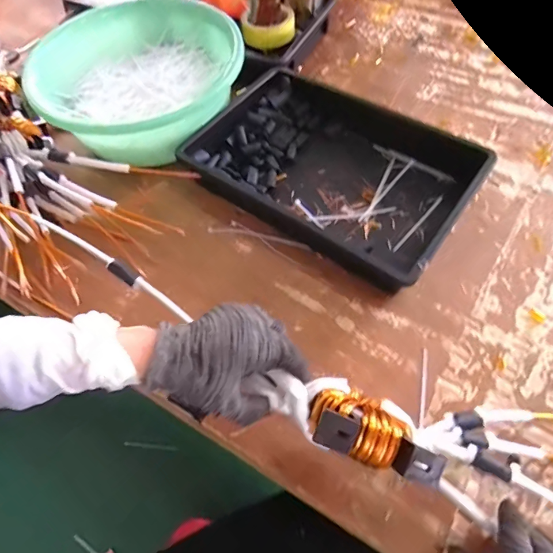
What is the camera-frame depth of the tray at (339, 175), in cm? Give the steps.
Edges: (231, 103), (451, 229)
Actual span across the line of sight ≈ 36.4 cm
Apparent span = √((451 − 231)² + (229 − 103)²) = 254 px
Focal length ≈ 410 px
Distance = focal length × actual span ÷ apparent span = 410 × 36.4 ÷ 254 = 58.8 cm
